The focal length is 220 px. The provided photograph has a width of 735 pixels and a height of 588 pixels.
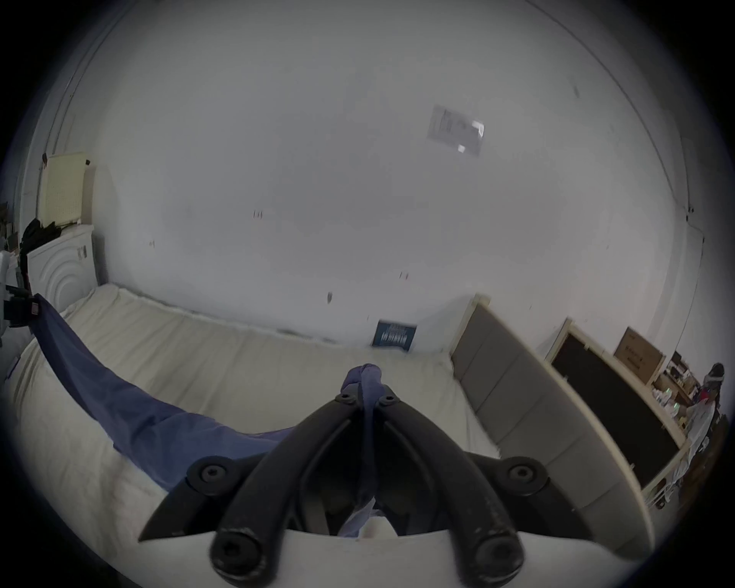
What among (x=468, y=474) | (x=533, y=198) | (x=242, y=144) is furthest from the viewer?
(x=533, y=198)

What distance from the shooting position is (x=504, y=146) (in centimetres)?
65.3

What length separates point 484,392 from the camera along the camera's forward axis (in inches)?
23.90

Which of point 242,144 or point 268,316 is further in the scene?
point 268,316

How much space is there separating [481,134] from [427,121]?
0.24 m

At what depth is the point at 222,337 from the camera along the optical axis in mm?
700

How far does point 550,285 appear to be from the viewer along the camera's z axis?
91.6 cm

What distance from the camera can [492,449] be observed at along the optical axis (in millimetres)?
453

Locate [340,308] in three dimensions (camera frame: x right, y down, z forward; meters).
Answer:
(-0.113, 0.058, 0.893)

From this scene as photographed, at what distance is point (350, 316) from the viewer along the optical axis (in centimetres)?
91.0

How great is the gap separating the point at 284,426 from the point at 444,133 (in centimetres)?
108.8

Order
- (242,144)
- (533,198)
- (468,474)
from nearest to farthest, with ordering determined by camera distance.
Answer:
(468,474) → (242,144) → (533,198)

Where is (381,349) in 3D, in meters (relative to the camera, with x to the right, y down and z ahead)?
(0.058, 0.238, 0.915)

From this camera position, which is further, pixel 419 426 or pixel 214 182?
pixel 214 182

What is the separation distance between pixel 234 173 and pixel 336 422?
920 mm

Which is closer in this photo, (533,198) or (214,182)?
(214,182)

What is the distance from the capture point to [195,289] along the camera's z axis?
808 mm

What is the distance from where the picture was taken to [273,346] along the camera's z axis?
75.3 cm

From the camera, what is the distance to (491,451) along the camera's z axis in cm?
44.6

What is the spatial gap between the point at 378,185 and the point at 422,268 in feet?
1.19

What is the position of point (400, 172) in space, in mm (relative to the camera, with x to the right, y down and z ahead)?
(119, -440, 702)

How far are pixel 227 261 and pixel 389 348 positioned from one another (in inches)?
31.18

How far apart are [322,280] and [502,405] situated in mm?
766
